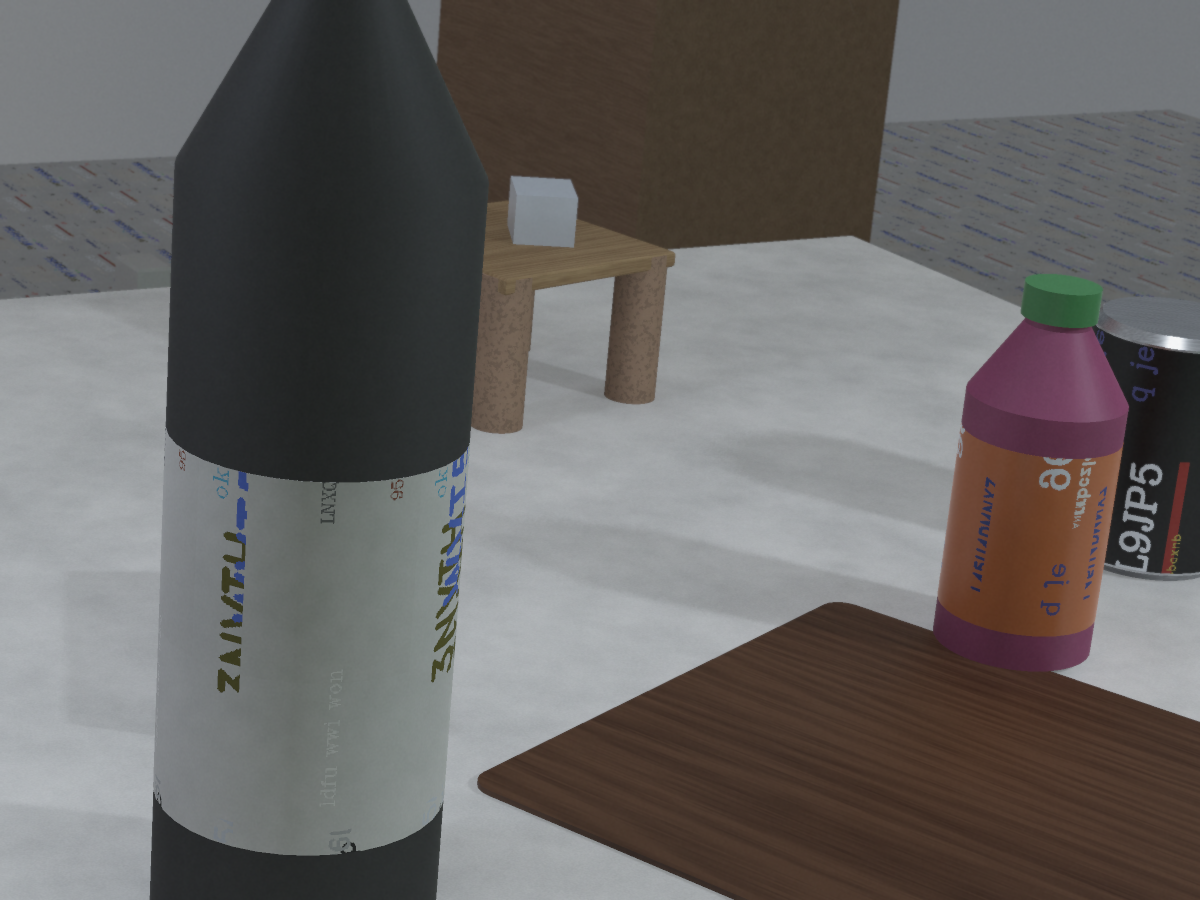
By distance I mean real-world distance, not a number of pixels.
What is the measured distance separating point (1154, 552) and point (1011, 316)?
42.0cm

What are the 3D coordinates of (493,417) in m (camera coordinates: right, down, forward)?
(-0.051, -0.016, 1.252)

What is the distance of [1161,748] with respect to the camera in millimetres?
972

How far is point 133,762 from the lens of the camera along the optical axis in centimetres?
89.3

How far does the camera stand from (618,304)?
4.280 feet

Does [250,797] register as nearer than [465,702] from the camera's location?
Yes

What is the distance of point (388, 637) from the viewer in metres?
0.744

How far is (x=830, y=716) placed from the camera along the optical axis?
973 millimetres

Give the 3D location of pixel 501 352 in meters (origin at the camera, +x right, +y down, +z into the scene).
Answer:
(-0.047, -0.046, 1.242)

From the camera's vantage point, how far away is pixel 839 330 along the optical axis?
147.7cm

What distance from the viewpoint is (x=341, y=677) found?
2.432 feet

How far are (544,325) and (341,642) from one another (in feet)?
2.330

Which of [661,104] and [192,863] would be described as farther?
[661,104]

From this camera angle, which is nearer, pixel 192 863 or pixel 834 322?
pixel 192 863

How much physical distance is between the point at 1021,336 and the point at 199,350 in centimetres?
39.9

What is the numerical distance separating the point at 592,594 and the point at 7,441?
0.968 ft

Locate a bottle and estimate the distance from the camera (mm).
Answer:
(1033, 488), 1006 mm

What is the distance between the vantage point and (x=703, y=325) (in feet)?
4.800
